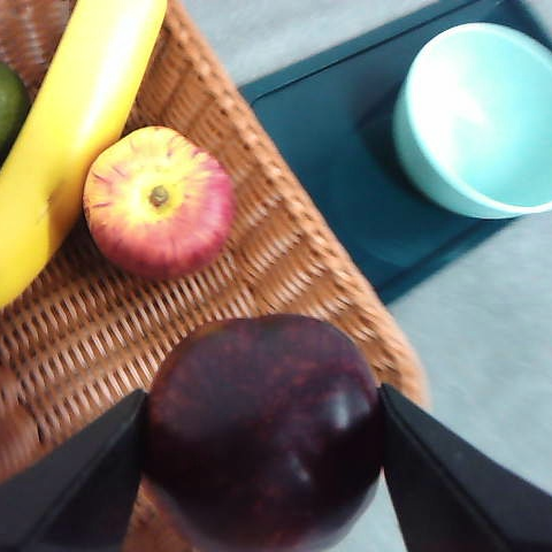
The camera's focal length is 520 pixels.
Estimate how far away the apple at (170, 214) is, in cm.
22.4
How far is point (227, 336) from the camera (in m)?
0.114
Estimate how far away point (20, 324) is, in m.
0.262
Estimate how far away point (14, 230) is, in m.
0.226
